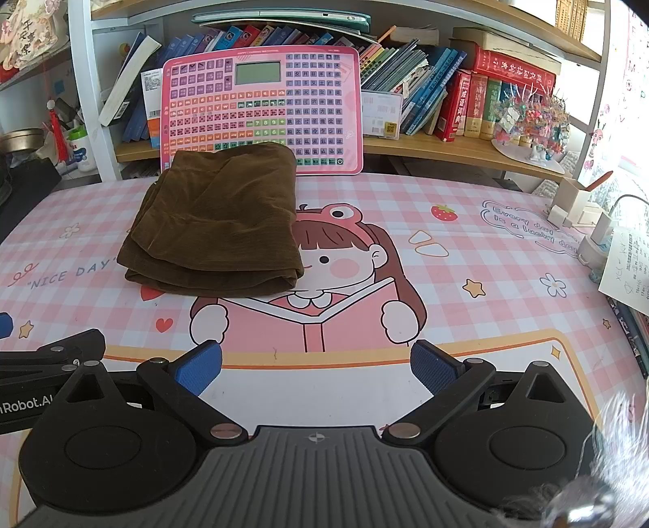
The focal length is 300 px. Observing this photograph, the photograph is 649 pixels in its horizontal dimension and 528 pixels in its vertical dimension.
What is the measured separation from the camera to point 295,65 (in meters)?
0.382

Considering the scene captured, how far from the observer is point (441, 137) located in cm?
49.1

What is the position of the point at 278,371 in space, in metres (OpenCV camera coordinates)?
(-0.026, 0.074, 0.211)

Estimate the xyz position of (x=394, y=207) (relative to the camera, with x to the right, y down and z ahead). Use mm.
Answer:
(106, -81, 379)

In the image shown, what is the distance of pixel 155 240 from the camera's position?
24.0 centimetres

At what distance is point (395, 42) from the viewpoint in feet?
1.353

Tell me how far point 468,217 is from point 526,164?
267 mm

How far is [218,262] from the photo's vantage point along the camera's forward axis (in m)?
0.242

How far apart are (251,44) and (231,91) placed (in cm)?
10.8

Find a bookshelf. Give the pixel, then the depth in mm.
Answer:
[446,146], 473 mm

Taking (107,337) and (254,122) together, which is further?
(254,122)

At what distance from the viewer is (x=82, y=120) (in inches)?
19.41

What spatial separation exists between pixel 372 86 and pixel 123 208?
443 mm

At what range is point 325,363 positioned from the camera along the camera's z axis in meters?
0.217

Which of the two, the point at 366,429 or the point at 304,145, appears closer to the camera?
the point at 366,429

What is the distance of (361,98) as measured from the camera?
16.79 inches

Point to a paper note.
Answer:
(627, 268)

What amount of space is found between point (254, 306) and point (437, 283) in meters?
0.174

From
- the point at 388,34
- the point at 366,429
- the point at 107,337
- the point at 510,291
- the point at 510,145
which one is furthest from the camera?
the point at 510,145
